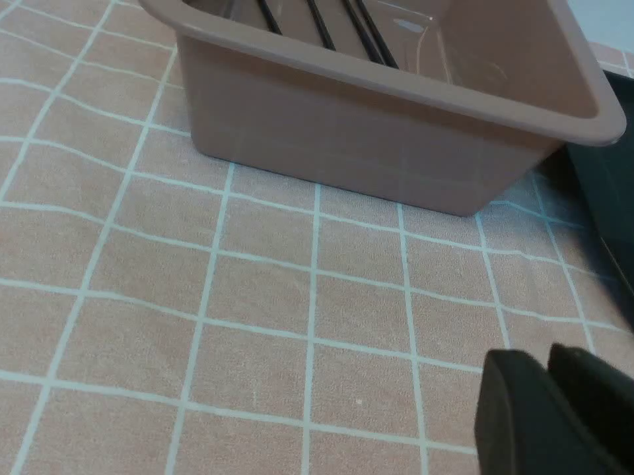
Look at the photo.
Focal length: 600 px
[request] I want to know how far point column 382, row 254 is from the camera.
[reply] Around 0.306 m.
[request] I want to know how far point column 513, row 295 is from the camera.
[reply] Around 0.312 m.
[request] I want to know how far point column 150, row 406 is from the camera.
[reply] Around 0.216 m.
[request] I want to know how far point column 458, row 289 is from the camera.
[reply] Around 0.304 m.
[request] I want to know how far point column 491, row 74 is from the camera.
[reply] Around 0.399 m.
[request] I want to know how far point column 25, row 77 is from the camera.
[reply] Around 0.318 m.
